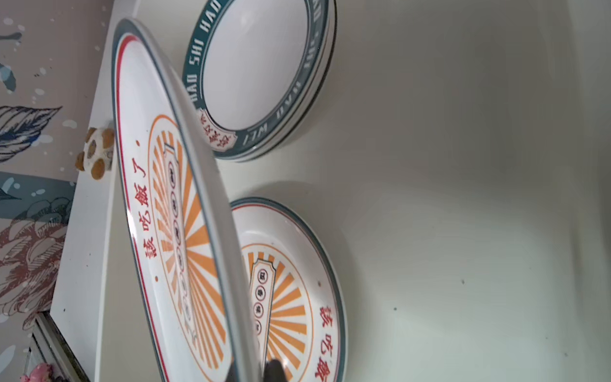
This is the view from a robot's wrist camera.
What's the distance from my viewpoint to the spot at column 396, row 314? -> Roughly 8.4 inches.
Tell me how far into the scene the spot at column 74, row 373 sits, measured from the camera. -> Roughly 19.3 inches.
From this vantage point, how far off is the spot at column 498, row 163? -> Roughly 7.7 inches.
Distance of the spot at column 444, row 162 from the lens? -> Roughly 8.3 inches.
